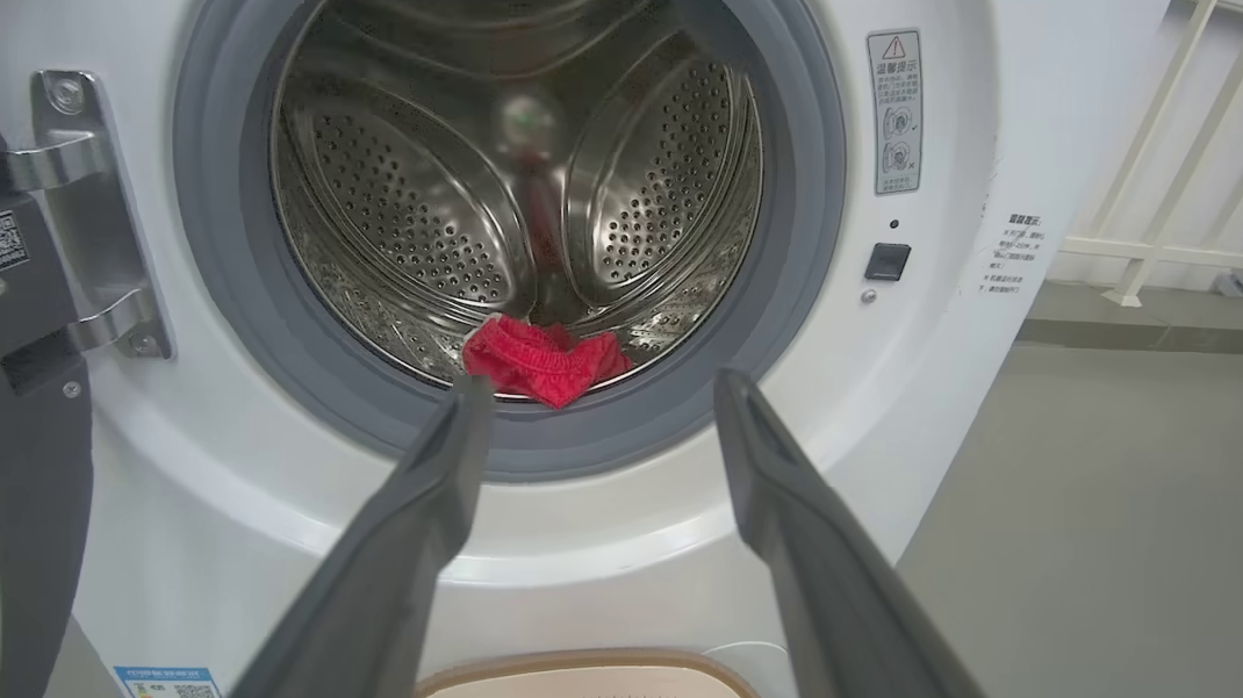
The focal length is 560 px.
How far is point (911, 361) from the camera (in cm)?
35.1
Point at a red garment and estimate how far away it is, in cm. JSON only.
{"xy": [547, 366], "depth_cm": 42.0}
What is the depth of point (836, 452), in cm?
37.9
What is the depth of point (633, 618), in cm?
43.9
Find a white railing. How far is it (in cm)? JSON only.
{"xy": [1183, 232], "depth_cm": 139.2}
